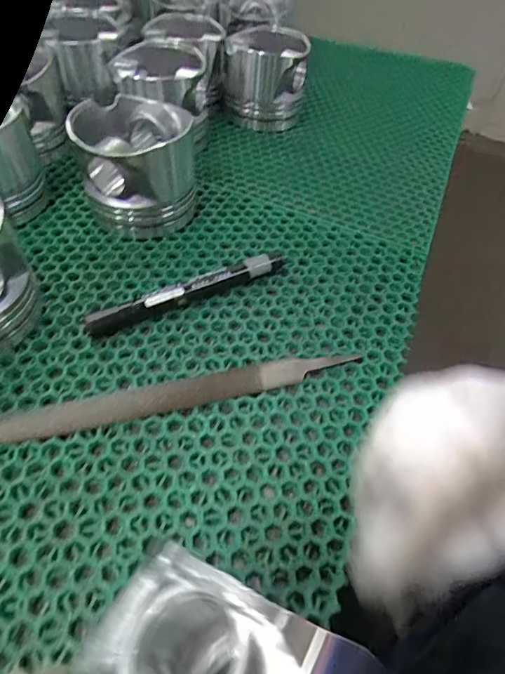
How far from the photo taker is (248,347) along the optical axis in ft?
0.950

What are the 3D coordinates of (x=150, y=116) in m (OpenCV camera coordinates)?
(-0.077, -0.167, 0.332)

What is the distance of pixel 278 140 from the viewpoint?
464 mm

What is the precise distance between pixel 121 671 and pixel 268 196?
1.183 ft

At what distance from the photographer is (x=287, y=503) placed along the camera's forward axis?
0.757 feet

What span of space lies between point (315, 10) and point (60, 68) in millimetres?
312

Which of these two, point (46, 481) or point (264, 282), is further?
point (264, 282)

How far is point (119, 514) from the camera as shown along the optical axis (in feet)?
0.723

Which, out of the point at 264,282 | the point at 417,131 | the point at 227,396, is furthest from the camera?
the point at 417,131

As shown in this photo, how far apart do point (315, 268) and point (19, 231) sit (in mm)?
234

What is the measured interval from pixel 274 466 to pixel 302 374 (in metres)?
0.061

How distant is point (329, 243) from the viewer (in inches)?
14.13

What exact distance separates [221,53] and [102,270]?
273 millimetres

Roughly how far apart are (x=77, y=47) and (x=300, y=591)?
0.491 meters

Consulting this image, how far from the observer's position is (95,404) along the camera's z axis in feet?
0.819

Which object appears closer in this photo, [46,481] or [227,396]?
[46,481]

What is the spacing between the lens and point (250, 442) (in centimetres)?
25.0

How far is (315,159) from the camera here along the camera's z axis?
17.39 inches

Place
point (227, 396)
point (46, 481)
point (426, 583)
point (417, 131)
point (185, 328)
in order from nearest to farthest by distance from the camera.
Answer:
point (426, 583), point (46, 481), point (227, 396), point (185, 328), point (417, 131)

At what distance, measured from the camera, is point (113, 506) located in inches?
8.77

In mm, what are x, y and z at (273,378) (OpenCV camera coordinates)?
(13, 25, 271)

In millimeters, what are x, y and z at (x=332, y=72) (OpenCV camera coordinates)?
(96, -318, 527)

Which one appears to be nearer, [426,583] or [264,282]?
[426,583]
